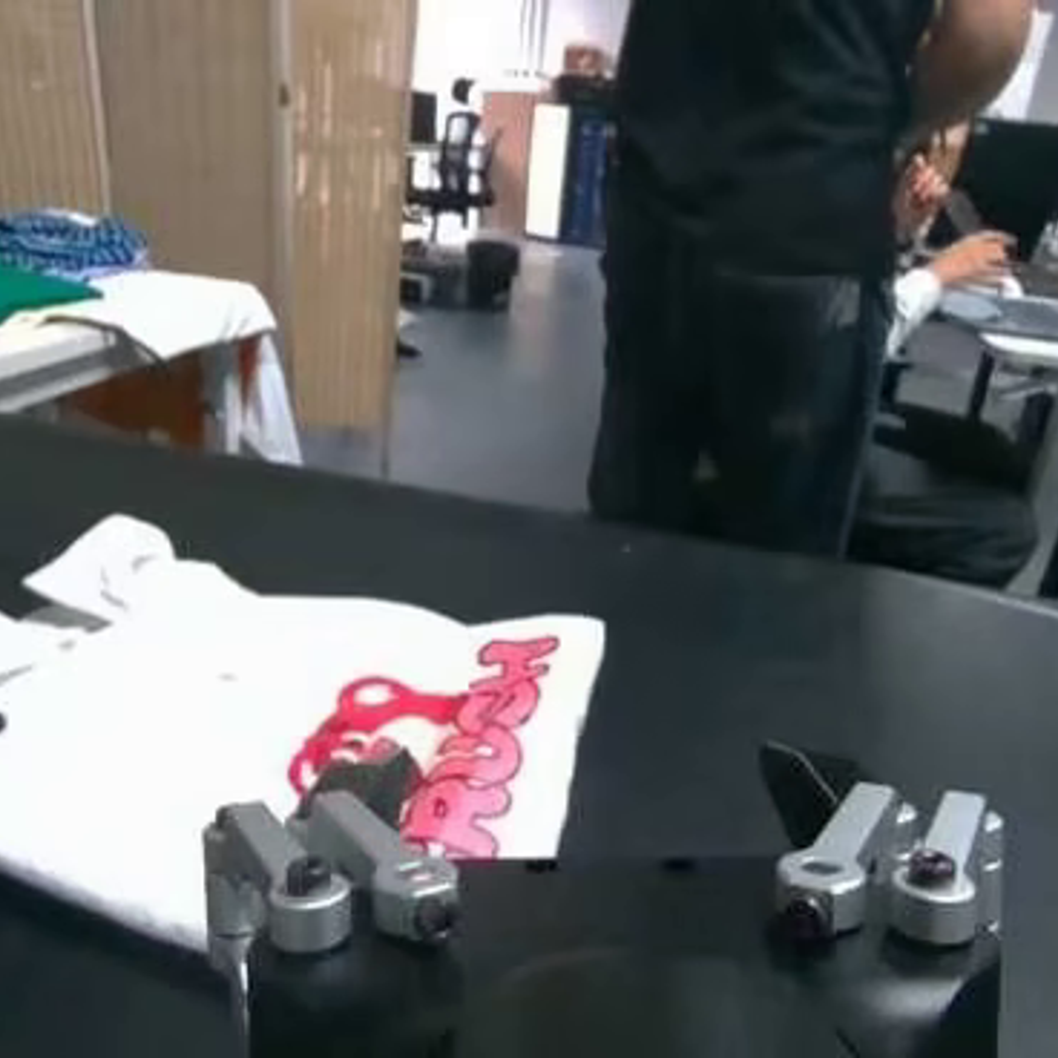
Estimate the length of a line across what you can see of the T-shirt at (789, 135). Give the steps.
Physical size ≈ 27.5 cm
Endpoints: (623, 130), (899, 139)
Size in pixels = √((899 − 623)² + (139 − 130)²) = 276 px
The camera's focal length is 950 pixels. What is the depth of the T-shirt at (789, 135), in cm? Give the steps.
Depth = focal length × physical size ÷ size in pixels = 950 × 27.5 ÷ 276 = 94.7 cm
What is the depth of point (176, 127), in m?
2.198
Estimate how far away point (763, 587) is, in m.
0.580
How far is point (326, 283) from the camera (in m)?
2.582
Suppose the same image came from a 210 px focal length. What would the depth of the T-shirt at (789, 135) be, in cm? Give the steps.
Depth = focal length × physical size ÷ size in pixels = 210 × 27.5 ÷ 276 = 20.9 cm
